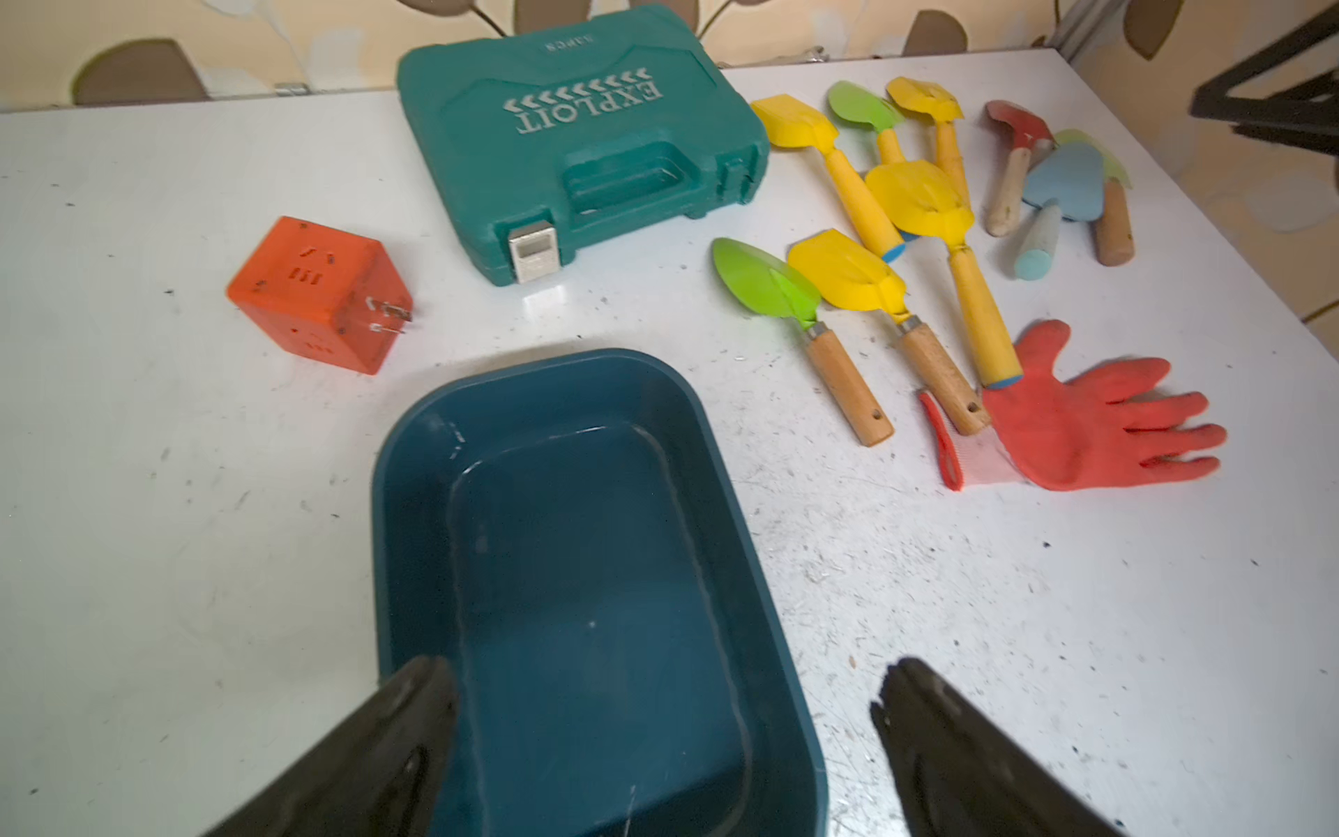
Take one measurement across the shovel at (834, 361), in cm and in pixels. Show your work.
Physical size ≈ 18.4 cm
Opposite edges: (730, 239), (893, 429)
Apparent size = √((893 − 730)² + (429 − 239)²) = 250 px
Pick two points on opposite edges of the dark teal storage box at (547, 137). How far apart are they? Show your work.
Physical size ≈ 24.2 cm
Opposite edges: (433, 178), (722, 75)
Apparent size = √((722 − 433)² + (178 − 75)²) = 307 px
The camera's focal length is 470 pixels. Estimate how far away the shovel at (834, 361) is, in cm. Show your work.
Depth = focal length × physical size ÷ apparent size = 470 × 18.4 ÷ 250 = 34.6 cm
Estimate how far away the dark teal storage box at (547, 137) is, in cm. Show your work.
Depth = focal length × physical size ÷ apparent size = 470 × 24.2 ÷ 307 = 37.0 cm
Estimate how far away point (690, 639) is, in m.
0.263
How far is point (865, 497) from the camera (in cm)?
31.3
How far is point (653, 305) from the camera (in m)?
0.355
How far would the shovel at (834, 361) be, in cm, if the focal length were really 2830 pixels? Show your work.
Depth = focal length × physical size ÷ apparent size = 2830 × 18.4 ÷ 250 = 208.3 cm
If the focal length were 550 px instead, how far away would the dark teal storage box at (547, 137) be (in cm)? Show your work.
Depth = focal length × physical size ÷ apparent size = 550 × 24.2 ÷ 307 = 43.4 cm
